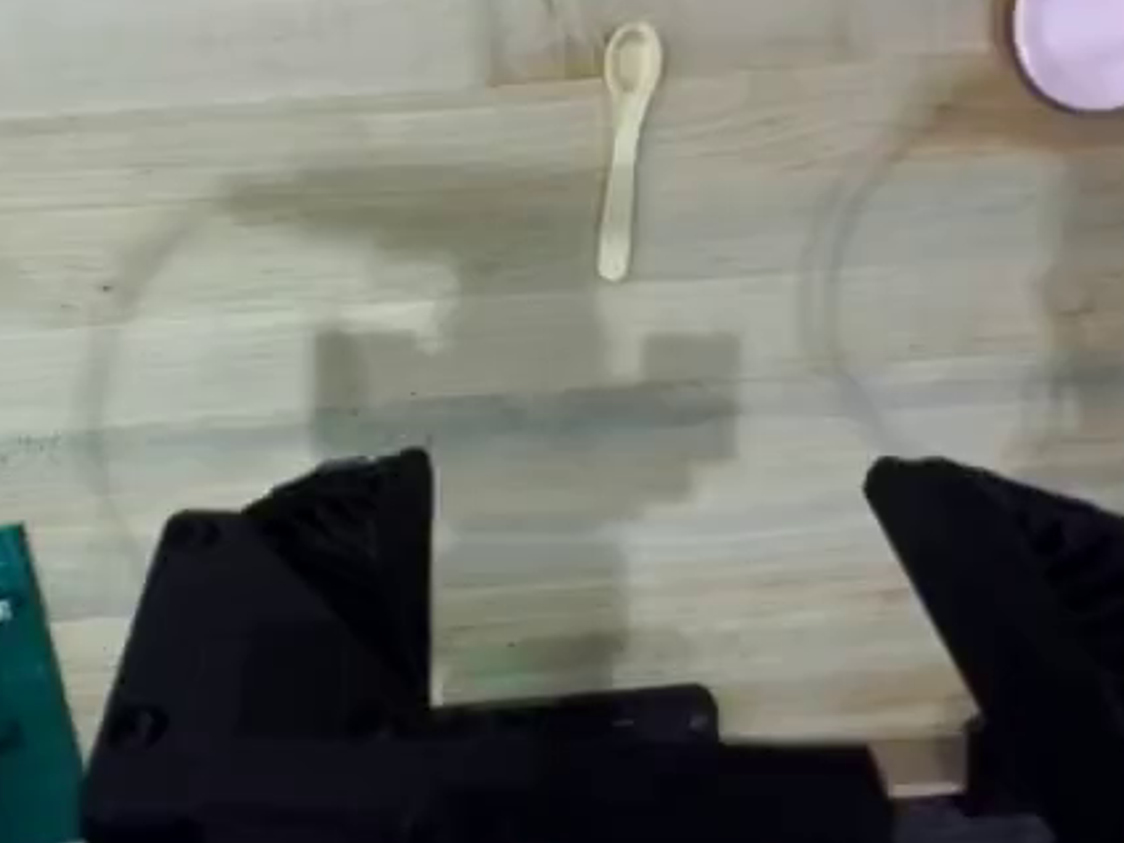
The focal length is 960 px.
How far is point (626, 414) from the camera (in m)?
0.448
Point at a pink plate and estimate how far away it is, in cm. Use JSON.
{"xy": [1106, 17], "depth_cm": 42.1}
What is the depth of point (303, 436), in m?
0.445
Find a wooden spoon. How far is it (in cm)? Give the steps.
Location: (624, 149)
Edges: (627, 277), (634, 23)
Size in the image = √((634 - 627)² + (277 - 23)²) = 254 px
Actual size ≈ 11.0 cm
Distance = focal length × actual size / size in the image = 960 × 11.0 / 254 = 41.6 cm
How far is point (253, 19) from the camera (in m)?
0.416
